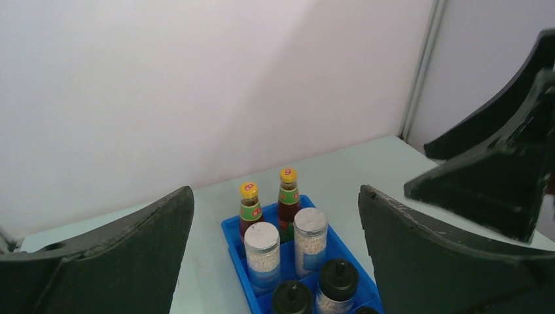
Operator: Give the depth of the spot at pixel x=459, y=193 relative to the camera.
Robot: About 19.5 cm.
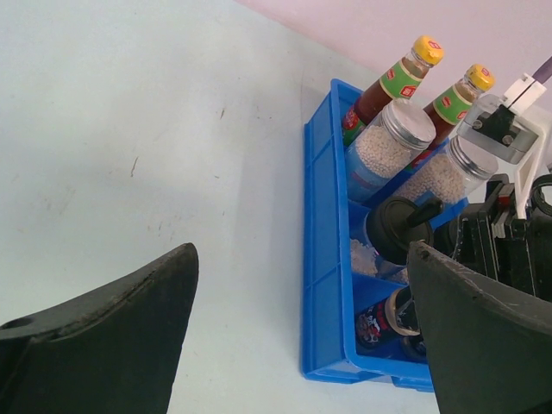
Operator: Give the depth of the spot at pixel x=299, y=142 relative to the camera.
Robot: About 50.4 cm.
